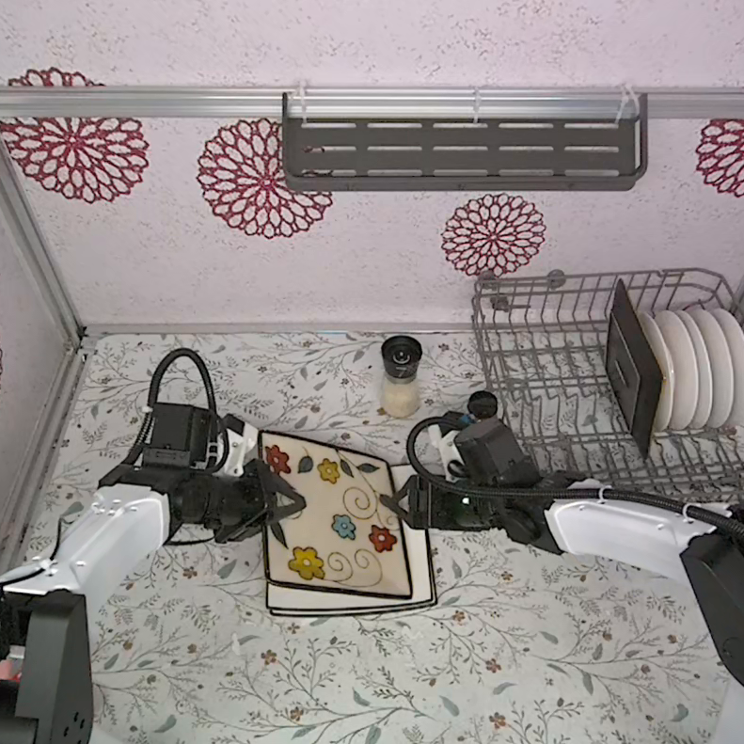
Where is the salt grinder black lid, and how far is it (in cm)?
(403, 355), 104.2 cm
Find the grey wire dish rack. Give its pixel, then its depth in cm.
(542, 333), 123.4 cm
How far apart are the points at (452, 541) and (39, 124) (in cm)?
82.3
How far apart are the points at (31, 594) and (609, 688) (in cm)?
67.7
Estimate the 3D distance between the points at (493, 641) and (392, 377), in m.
0.39
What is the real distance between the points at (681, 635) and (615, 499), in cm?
37.9
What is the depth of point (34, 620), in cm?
45.1
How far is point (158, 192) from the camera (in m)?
1.07
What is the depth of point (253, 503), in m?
0.79
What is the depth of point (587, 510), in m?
0.64
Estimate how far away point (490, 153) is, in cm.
96.1
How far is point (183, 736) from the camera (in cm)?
81.6
